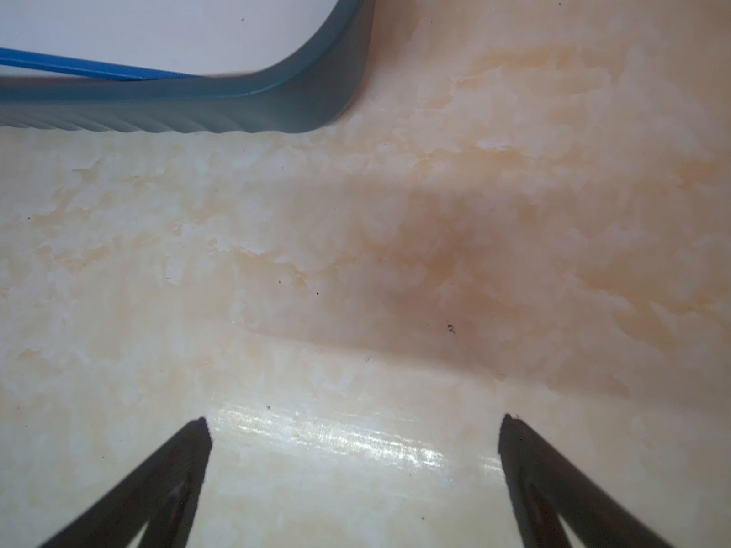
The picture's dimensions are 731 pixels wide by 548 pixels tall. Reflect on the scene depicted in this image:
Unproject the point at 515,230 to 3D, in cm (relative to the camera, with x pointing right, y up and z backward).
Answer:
(7.9, 2.1, -16.8)

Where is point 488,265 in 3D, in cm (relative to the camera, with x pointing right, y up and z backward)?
(6.5, 0.4, -16.9)

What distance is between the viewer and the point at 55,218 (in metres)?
0.210

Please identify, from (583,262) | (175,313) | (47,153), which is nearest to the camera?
(583,262)

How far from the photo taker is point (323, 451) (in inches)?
6.92

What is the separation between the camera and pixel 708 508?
156mm

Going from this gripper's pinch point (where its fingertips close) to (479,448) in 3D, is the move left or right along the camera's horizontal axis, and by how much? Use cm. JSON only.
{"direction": "right", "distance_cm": 6.4}

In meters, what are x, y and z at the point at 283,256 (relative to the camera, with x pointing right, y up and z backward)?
(-0.050, 0.010, -0.184)

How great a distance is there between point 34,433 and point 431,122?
1.077ft

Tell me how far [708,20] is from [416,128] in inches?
5.75

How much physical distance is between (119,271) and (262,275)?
0.345ft

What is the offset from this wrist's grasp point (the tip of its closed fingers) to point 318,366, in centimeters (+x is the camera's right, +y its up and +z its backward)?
(-2.3, -0.1, -8.3)

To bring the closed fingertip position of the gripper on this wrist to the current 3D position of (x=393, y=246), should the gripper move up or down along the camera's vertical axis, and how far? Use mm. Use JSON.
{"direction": "up", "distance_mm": 64}

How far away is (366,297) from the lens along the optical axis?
0.579 ft

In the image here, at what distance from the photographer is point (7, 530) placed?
20.2cm

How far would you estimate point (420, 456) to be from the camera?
6.65 inches

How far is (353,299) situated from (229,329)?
81 millimetres

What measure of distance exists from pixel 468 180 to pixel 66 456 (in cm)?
30.9

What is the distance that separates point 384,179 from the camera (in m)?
0.178

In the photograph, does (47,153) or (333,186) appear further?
(47,153)

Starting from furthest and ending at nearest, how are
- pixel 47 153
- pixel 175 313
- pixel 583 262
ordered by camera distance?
pixel 47 153 > pixel 175 313 > pixel 583 262

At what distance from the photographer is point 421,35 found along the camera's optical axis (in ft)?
0.587

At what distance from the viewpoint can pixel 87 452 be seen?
0.645 feet

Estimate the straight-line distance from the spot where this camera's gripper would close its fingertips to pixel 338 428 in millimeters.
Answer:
87

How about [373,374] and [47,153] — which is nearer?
[373,374]

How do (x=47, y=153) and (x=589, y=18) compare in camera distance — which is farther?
(x=47, y=153)

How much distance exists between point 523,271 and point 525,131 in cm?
7.0
